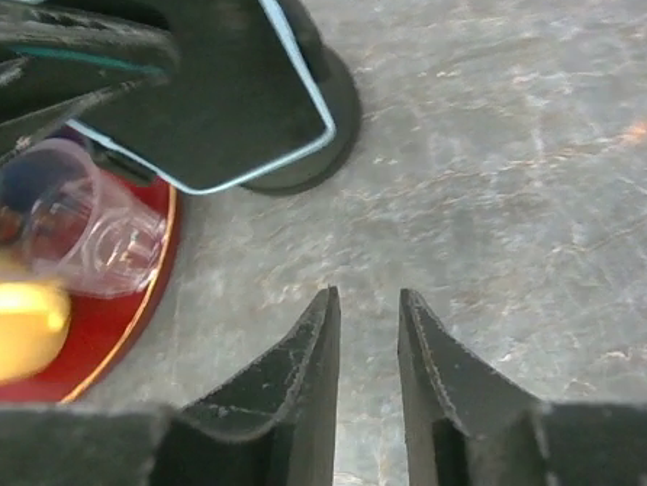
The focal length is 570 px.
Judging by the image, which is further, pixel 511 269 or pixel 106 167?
pixel 511 269

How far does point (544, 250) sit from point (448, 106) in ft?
0.388

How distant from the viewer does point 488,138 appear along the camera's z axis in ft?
1.203

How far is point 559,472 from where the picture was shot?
0.045 meters

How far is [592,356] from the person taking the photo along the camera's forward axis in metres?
0.313

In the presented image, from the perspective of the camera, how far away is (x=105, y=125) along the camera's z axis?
19.1 centimetres

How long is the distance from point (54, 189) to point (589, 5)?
1.247 ft

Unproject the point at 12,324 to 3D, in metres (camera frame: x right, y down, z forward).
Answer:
(-0.179, 0.047, 0.346)

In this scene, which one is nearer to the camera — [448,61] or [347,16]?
[448,61]

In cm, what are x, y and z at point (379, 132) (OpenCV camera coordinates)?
(3.9, -7.7, 38.9)

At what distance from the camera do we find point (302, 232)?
38.5 centimetres

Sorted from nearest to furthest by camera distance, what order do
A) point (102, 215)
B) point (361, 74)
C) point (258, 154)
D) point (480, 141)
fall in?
1. point (258, 154)
2. point (102, 215)
3. point (480, 141)
4. point (361, 74)

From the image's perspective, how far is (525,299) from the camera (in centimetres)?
33.2

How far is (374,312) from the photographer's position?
1.167 feet

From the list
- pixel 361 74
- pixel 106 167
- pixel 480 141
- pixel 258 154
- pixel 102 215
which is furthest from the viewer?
pixel 361 74

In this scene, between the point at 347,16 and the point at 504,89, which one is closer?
the point at 504,89

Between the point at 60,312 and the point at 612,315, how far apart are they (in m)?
0.316

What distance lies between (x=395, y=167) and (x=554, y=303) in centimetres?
13.5

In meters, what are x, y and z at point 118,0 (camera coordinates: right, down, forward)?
(-0.051, -0.061, 0.145)

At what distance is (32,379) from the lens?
1.327 ft

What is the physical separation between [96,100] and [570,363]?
278mm

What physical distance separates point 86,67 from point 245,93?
5.8 centimetres

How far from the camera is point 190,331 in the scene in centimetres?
38.7
